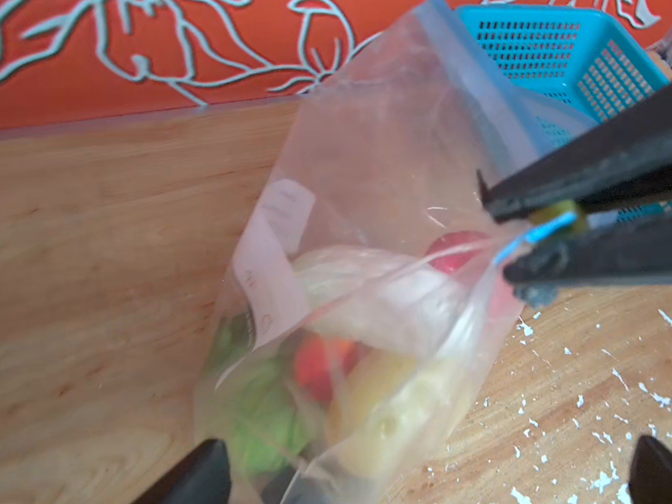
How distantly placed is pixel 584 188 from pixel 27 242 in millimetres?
493

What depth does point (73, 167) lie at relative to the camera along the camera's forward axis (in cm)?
48.7

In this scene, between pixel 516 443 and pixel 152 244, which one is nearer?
pixel 516 443

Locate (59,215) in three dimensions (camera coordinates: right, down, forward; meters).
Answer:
(-0.253, -0.036, 0.459)

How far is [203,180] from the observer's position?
48.3cm

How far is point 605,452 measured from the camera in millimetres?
336

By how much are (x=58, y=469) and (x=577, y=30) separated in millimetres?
724

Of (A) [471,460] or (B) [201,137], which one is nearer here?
(A) [471,460]

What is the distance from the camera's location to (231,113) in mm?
533

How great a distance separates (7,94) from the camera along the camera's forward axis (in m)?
0.505

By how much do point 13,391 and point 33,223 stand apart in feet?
0.487

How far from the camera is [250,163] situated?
49.6 cm

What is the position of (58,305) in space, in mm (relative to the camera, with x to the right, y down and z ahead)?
(-226, 40, 414)

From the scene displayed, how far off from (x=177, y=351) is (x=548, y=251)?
376mm

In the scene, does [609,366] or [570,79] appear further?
[570,79]

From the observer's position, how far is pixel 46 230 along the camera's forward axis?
0.451 metres

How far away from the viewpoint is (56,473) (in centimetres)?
35.2
